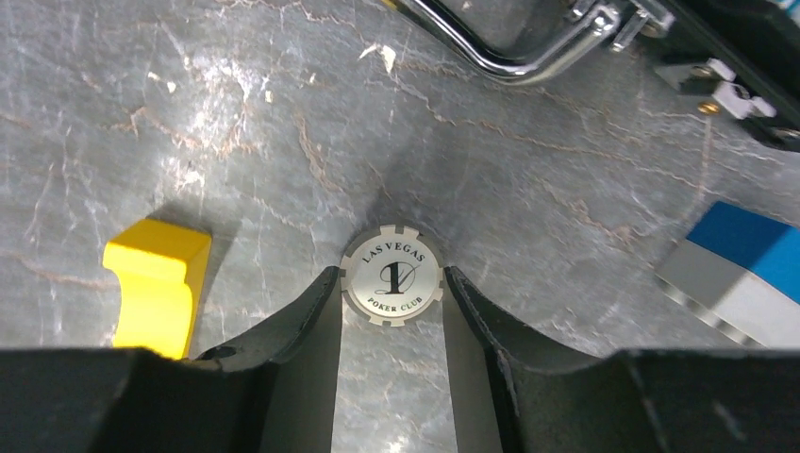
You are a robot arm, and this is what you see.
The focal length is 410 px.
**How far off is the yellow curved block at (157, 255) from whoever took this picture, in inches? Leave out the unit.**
5.1

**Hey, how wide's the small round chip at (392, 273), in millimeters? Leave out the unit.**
40

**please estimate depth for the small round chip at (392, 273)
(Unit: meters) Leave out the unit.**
0.151

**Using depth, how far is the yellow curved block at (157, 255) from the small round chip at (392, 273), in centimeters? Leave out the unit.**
7.8

